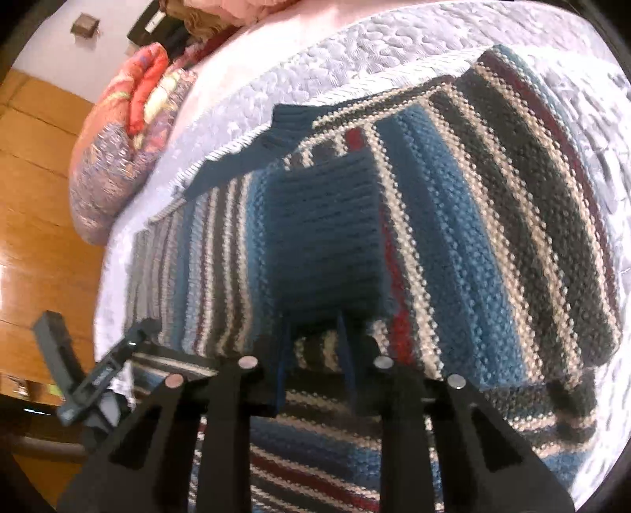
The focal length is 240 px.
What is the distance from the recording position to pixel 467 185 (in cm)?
9.4

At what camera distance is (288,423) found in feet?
0.430

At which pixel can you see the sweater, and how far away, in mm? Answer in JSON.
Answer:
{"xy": [454, 221], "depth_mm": 97}

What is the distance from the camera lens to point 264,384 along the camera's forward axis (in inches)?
2.79

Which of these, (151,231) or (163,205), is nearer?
(151,231)

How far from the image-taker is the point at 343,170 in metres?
0.135

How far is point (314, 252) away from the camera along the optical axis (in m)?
0.131

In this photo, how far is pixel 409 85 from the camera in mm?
133

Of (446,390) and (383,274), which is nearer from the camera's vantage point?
(446,390)

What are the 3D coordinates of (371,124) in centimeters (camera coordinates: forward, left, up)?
(13.7, -3.6, 8.7)

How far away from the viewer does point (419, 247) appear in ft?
0.347

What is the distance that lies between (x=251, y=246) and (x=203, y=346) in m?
0.090

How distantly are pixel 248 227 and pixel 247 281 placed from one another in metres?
0.037

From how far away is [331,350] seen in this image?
0.398ft

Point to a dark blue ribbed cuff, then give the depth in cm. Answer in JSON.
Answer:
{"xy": [327, 236], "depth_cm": 12.8}

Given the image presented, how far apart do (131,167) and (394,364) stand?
576 millimetres

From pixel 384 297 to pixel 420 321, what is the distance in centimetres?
2.1

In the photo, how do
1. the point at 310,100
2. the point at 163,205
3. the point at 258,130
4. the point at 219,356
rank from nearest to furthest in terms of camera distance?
the point at 219,356 < the point at 310,100 < the point at 258,130 < the point at 163,205

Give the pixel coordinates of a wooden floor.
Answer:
[35, 197]

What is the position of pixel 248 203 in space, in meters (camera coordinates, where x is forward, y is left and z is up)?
(0.167, 0.049, 0.040)
